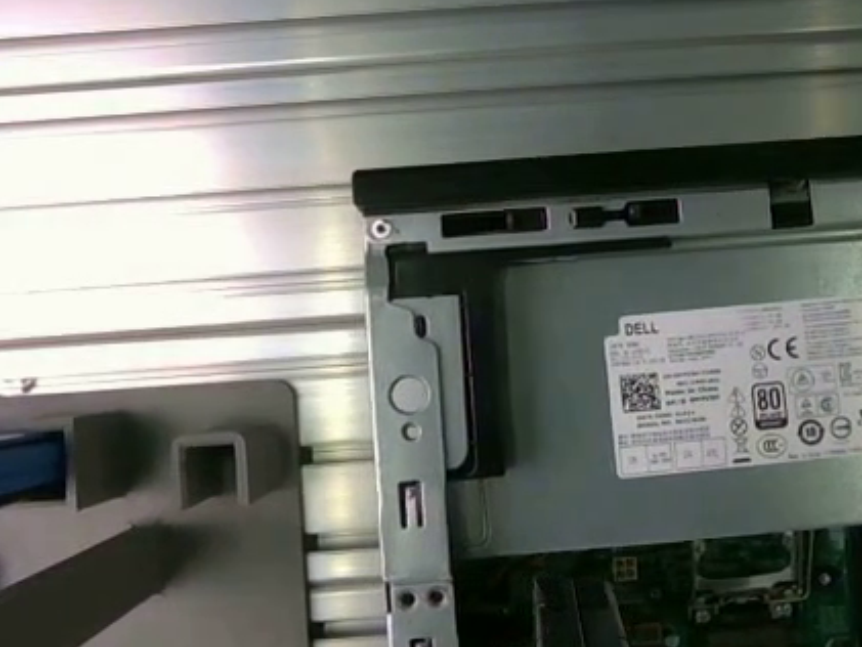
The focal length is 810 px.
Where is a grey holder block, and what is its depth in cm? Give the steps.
Pixel: (240, 463)
Edges: (175, 472), (281, 464)
Apparent size = √((281 − 175)² + (472 − 464)²) = 106 px
Real size ≈ 4.6 cm
Depth = focal length × real size / apparent size = 810 × 4.6 / 106 = 35.2 cm
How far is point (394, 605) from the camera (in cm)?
19.6
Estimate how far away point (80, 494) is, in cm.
32.7
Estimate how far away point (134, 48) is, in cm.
37.8
